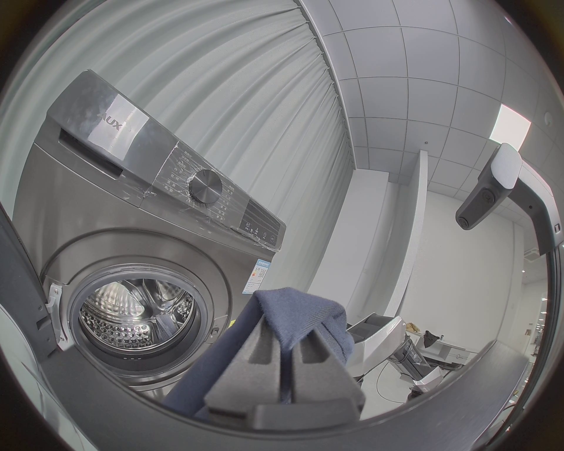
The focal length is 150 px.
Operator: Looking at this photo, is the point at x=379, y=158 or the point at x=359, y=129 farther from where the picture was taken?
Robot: point at x=379, y=158
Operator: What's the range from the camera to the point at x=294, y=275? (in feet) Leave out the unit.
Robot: 6.2
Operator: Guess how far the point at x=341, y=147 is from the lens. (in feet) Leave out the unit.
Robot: 7.2
